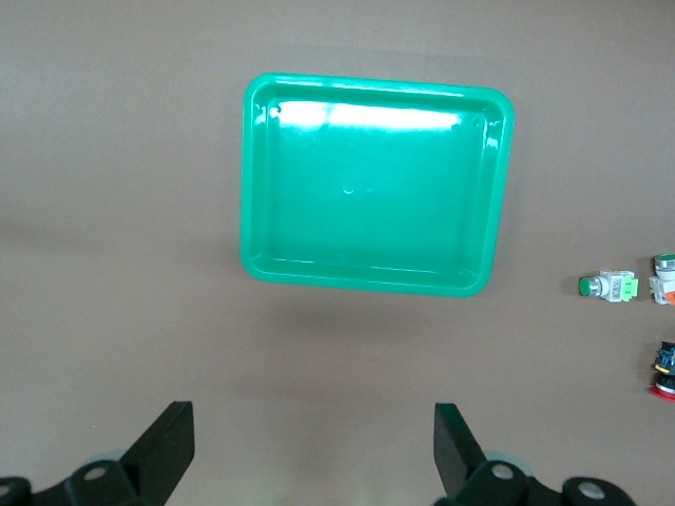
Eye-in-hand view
**Question:** Is distance camera to the green block seen at x=610, y=286 smaller than 20 cm? Yes or no?
**Answer:** no

**Question:** For the log: distance between the green block seen at x=610, y=286 and the green tray seen at x=373, y=185?
**Answer:** Estimated: 34.2 cm.

**Question:** Can you tell how far the green tray seen at x=373, y=185 is from the camera?
**Answer:** Maybe 54.4 cm.

**Question:** Report the point-to-point distance between pixel x=242, y=373 and pixel x=180, y=312.
**Answer:** I'd say 12.9 cm.

**Question:** Which one is closer to the lens, pixel x=176, y=47 or pixel x=180, y=312, in this image?
**Answer:** Pixel x=176, y=47 is closest.

**Question:** How do pixel x=522, y=50 and pixel x=242, y=373 compare, which is closer to the camera?
**Answer:** Pixel x=522, y=50 is the nearer one.

**Question:** Give the depth of pixel x=619, y=149 relative to the camera.
**Answer:** Close to 52.3 cm.

